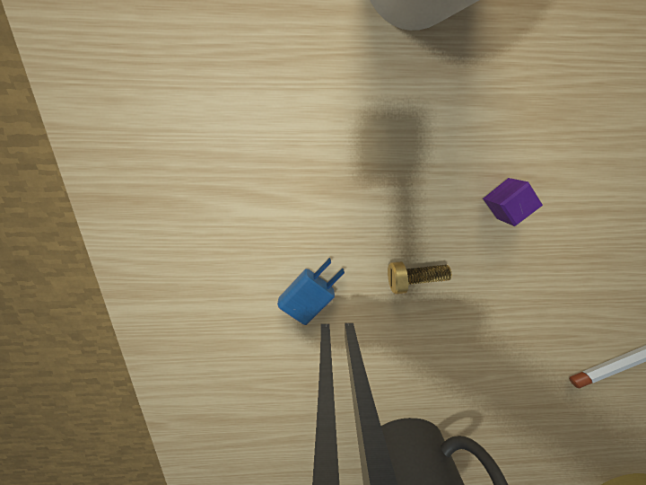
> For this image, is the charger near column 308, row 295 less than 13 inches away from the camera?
yes
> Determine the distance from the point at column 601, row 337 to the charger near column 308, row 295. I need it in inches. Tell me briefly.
Roughly 10.6 inches.
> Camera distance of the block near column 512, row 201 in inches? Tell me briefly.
The block near column 512, row 201 sits about 6.5 inches away.
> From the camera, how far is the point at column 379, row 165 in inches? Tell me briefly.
I'd estimate 6.8 inches.
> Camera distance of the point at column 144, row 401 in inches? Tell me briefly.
Depth: 9.4 inches.
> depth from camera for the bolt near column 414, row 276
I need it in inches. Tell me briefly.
The bolt near column 414, row 276 sits about 7.4 inches away.
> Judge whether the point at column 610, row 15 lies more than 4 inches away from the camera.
yes
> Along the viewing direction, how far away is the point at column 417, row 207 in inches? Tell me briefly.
Its depth is about 7.3 inches.
